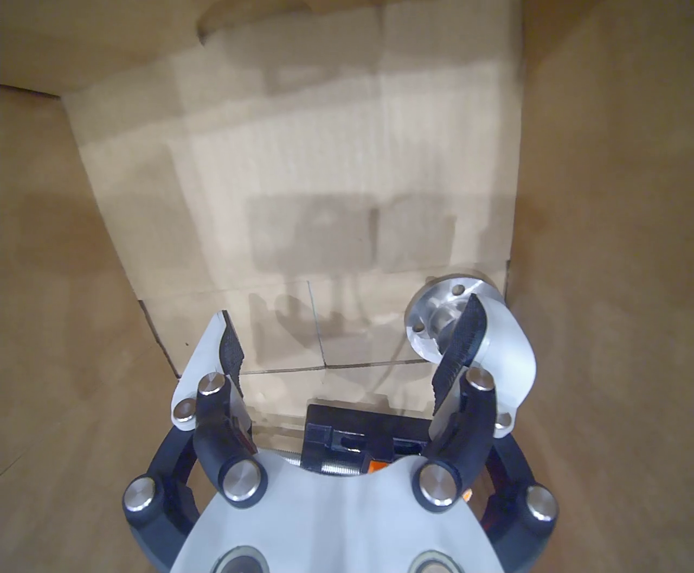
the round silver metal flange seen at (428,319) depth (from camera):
154mm
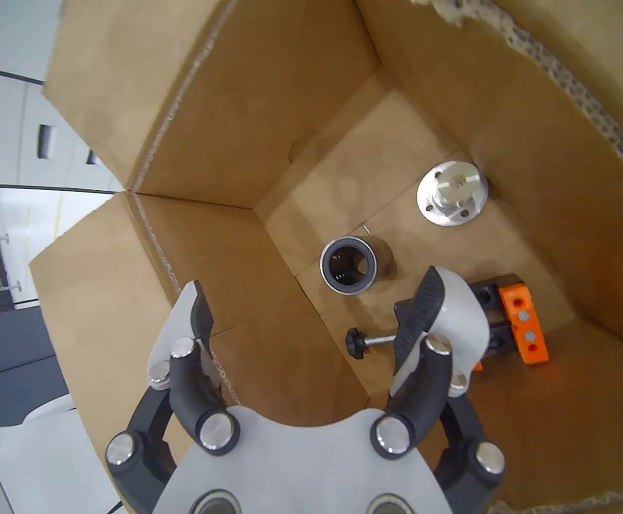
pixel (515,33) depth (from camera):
68mm
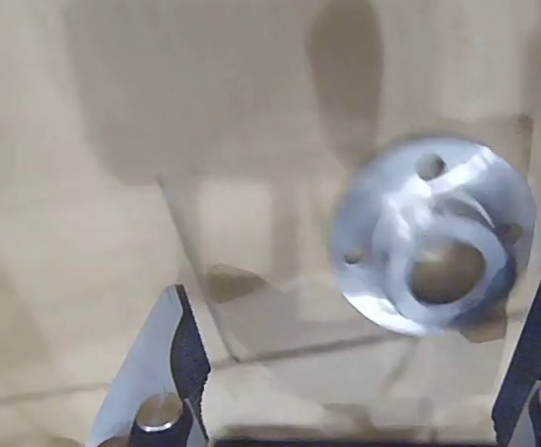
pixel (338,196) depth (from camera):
130mm
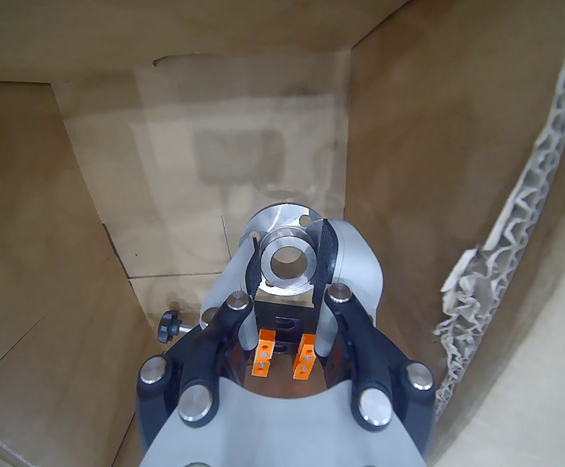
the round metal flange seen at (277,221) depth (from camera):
126mm
